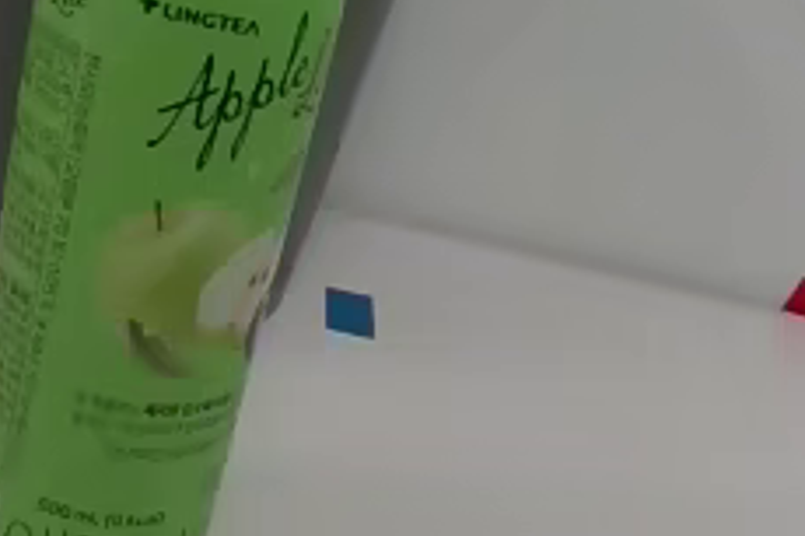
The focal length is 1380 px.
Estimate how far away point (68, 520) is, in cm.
32.0
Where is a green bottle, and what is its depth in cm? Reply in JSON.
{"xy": [187, 19], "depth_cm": 25.7}
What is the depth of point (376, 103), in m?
0.590
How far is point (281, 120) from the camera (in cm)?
27.8
